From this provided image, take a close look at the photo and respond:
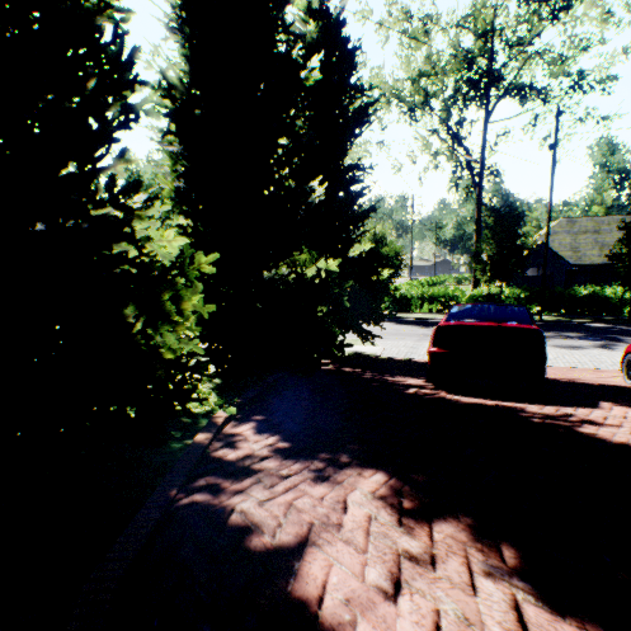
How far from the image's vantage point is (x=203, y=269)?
15.6 ft

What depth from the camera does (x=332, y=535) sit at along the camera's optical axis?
250cm

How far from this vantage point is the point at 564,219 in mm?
39289

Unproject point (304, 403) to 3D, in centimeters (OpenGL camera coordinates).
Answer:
(-17, -136, -605)

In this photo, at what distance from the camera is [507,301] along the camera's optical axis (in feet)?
93.9

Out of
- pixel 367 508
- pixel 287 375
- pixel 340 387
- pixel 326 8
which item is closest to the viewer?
pixel 367 508

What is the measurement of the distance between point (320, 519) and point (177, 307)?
3055 millimetres

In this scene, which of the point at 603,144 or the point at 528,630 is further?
the point at 603,144

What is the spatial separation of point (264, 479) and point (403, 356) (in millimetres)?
12894

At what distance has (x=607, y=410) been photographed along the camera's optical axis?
5334 millimetres

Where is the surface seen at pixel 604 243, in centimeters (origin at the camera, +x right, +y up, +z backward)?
(2550, 616, -3568)

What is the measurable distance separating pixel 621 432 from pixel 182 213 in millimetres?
7858

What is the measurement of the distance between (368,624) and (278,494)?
4.36 feet

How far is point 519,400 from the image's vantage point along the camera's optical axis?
6.00 metres

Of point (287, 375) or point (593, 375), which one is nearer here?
point (287, 375)

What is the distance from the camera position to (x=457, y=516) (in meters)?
2.65

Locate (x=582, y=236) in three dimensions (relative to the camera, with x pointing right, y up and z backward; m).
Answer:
(24.27, 6.94, -36.98)

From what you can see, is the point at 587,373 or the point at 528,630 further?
the point at 587,373

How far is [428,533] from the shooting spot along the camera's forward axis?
2.47 metres

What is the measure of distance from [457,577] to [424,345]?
15.8m

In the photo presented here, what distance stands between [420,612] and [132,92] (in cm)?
535

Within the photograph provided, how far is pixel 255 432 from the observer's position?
15.3 feet

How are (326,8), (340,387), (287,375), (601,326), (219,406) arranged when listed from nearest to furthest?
(219,406)
(340,387)
(287,375)
(326,8)
(601,326)
